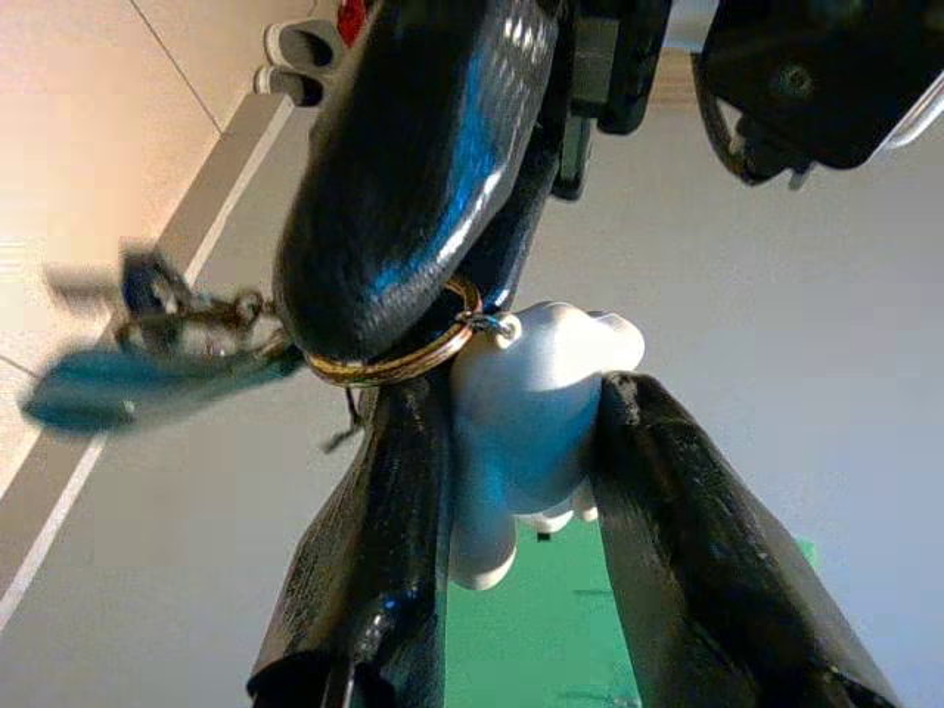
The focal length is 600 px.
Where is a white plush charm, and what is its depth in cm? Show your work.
Location: (525, 387)
Opposite edges: (482, 588), (564, 304)
Span in pixels = √((564 - 482)² + (588 - 304)²) = 296 px
Real span ≈ 4.5 cm
Depth = focal length · real span / span in pixels = 600 · 4.5 / 296 = 9.1 cm
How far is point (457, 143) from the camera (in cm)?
6.9
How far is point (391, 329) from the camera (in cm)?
7.3
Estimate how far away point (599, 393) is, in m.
0.089
